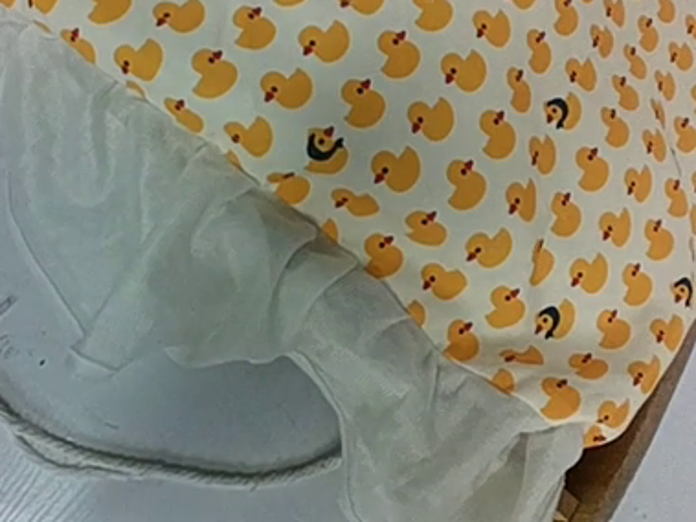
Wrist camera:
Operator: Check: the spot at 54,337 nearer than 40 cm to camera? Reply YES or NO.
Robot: YES
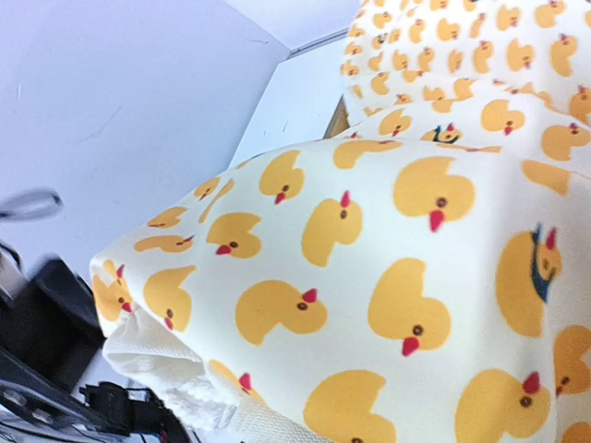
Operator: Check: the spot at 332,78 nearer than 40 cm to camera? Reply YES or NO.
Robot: NO
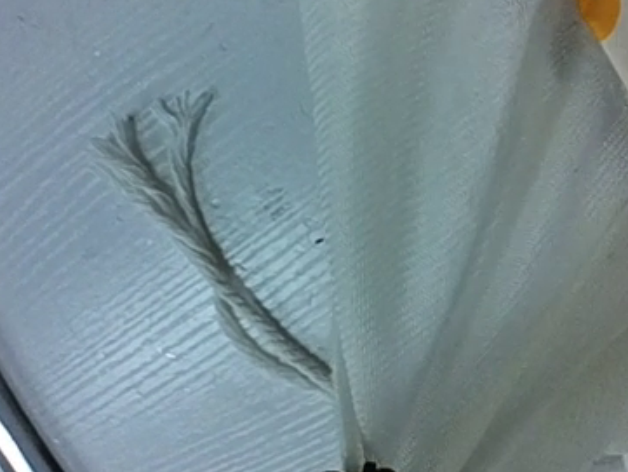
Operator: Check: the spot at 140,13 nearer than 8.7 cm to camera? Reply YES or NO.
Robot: NO
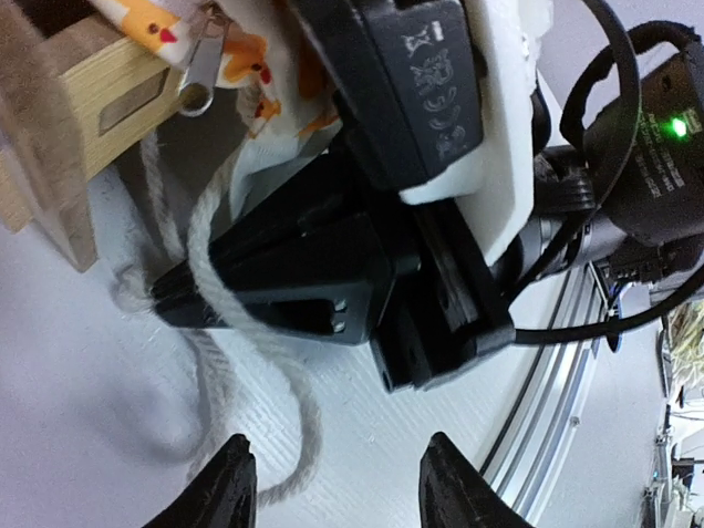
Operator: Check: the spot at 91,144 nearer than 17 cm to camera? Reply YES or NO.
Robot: YES
